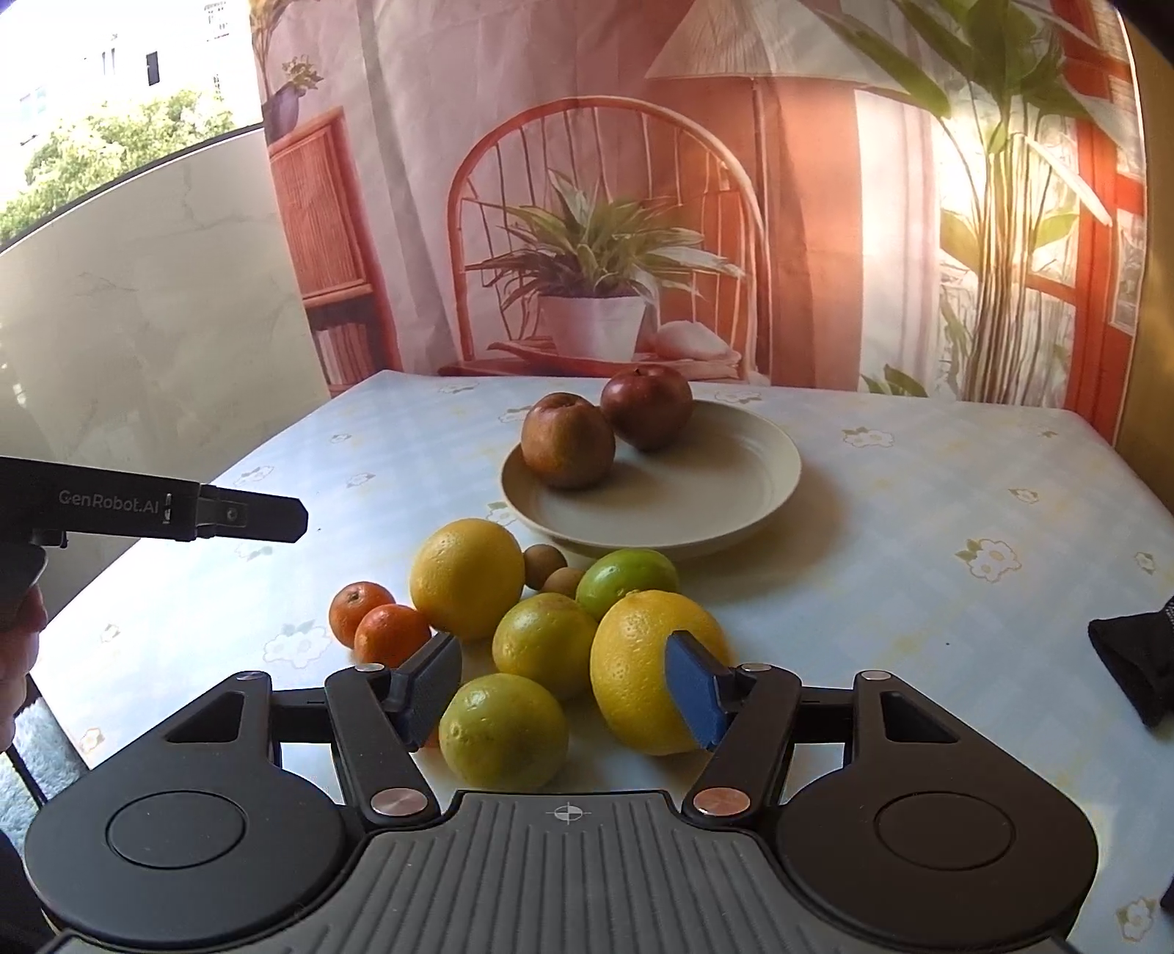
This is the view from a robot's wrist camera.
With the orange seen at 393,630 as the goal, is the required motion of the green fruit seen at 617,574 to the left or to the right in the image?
Left
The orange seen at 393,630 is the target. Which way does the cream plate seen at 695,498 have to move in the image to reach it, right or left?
Left
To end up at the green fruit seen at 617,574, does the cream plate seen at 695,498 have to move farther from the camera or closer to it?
Closer
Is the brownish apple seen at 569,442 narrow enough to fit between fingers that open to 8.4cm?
Yes
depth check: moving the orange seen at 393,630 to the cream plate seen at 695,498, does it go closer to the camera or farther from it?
Farther
